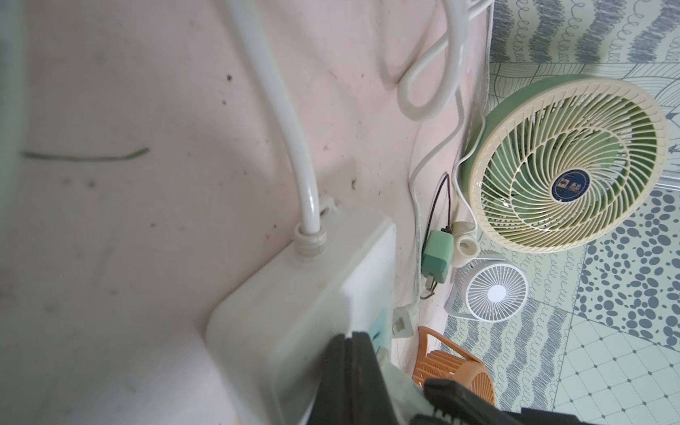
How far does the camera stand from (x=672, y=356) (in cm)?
55.2

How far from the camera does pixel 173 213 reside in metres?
0.066

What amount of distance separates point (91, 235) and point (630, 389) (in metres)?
0.918

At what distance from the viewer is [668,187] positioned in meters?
0.586

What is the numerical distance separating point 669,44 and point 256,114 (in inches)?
20.07

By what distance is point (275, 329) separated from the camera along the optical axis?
0.250 ft

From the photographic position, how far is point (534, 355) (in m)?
0.663

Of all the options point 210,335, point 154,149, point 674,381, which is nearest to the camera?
point 154,149

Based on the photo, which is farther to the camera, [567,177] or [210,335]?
[567,177]

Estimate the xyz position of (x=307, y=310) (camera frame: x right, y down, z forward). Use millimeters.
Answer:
(-9, 26, 81)

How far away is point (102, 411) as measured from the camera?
0.216 ft

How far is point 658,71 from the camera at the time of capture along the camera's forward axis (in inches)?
13.46

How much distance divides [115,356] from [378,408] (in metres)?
0.061

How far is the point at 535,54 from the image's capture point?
38.7cm

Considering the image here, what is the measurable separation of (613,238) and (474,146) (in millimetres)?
572

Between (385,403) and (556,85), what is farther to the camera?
(556,85)

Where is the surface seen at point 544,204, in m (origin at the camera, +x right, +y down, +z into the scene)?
(0.276, -0.011, 0.353)

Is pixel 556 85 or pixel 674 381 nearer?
pixel 556 85

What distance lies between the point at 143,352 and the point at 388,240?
8.2 centimetres

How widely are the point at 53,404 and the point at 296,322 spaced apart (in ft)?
0.160

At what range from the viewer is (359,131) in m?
0.124

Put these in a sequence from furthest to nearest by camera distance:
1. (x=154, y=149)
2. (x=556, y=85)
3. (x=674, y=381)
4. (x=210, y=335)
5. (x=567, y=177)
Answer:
(x=674, y=381) → (x=567, y=177) → (x=556, y=85) → (x=210, y=335) → (x=154, y=149)

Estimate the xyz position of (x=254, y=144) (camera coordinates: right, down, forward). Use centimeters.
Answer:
(-2.4, -1.9, 7.9)
